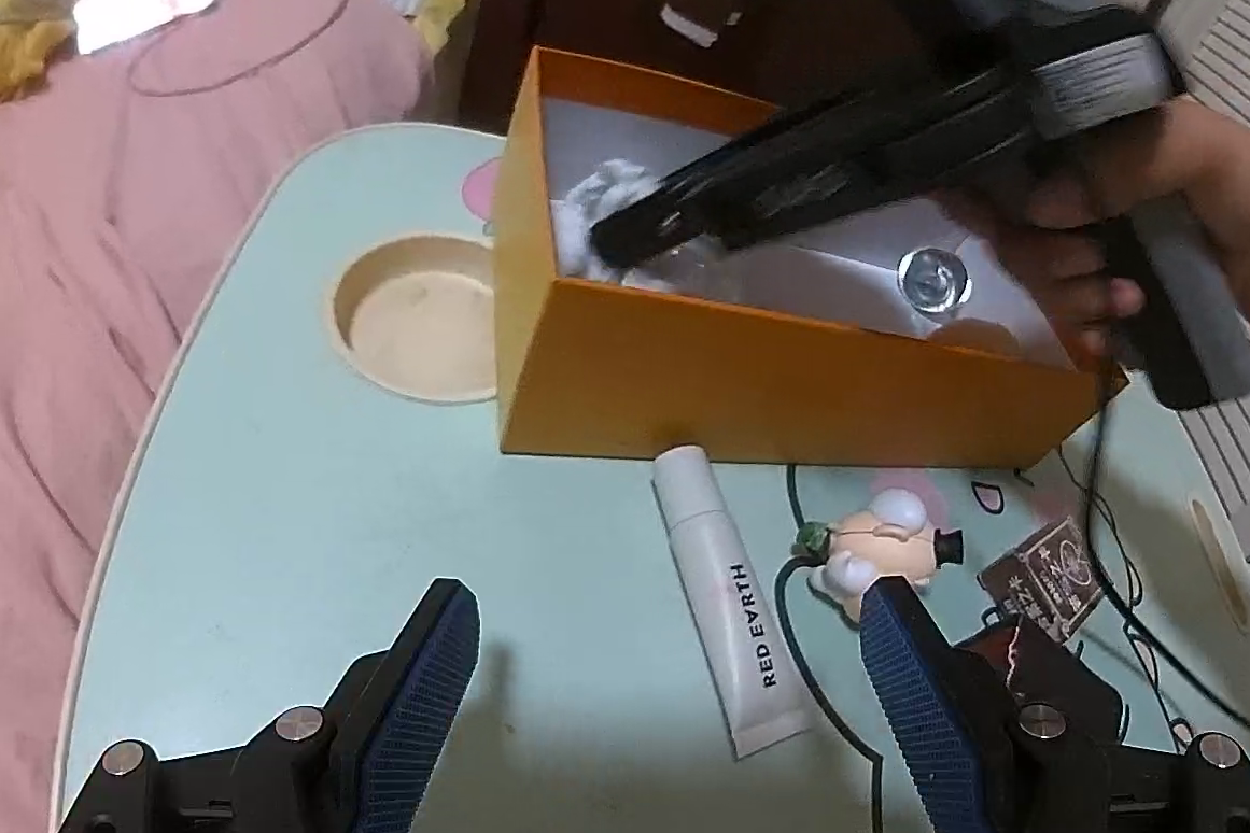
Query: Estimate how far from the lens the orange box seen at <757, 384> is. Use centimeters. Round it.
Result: Maybe 18 centimeters.
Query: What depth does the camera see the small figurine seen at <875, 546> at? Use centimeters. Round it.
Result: Somewhere near 17 centimeters.
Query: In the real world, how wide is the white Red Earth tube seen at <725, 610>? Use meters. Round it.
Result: Close to 0.02 meters.
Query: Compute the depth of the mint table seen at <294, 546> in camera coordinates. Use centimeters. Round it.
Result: Somewhere near 15 centimeters.
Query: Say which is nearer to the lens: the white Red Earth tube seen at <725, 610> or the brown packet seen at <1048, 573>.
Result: That would be the white Red Earth tube.
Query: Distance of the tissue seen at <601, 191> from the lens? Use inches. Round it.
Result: I'd say 9 inches.
